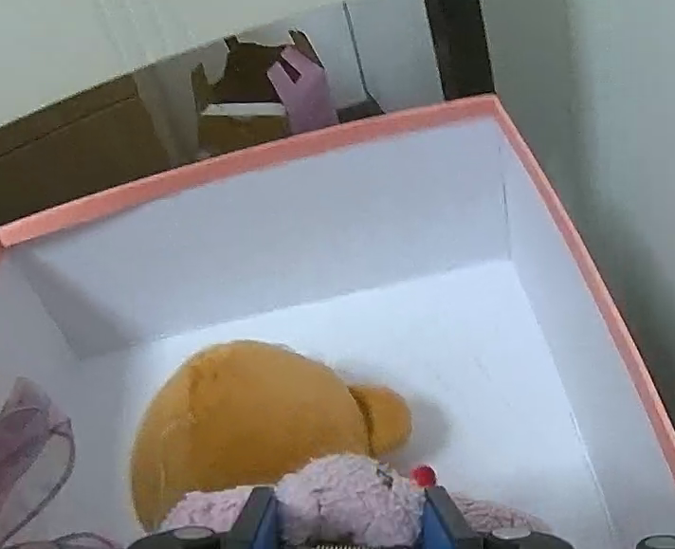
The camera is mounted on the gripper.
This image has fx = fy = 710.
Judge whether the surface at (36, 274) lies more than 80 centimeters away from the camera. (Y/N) N.
